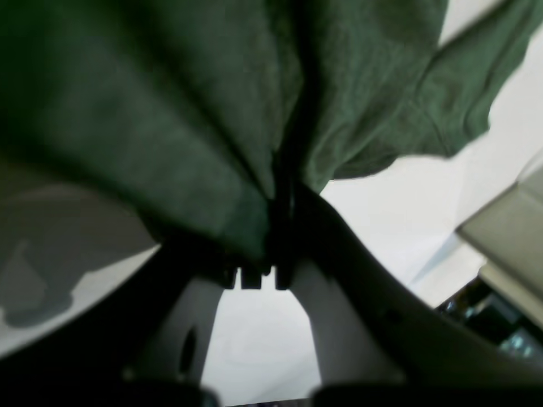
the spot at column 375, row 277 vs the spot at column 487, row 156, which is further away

the spot at column 487, row 156

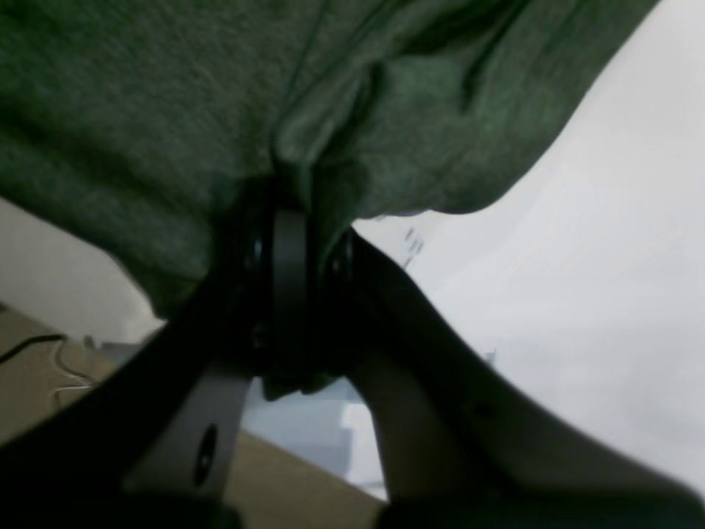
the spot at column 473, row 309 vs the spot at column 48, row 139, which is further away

the spot at column 473, row 309

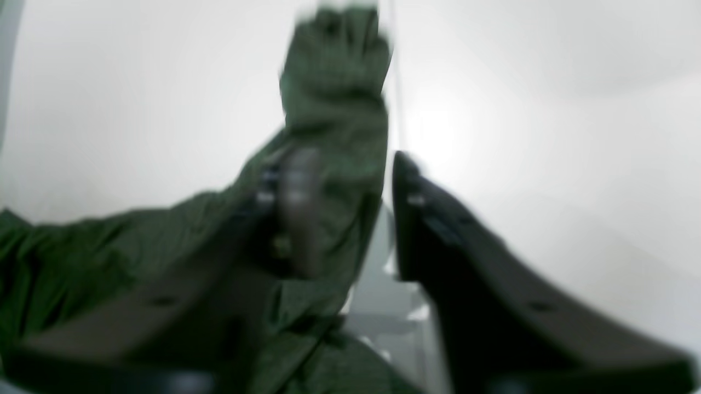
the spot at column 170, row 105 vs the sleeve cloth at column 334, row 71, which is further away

the spot at column 170, row 105

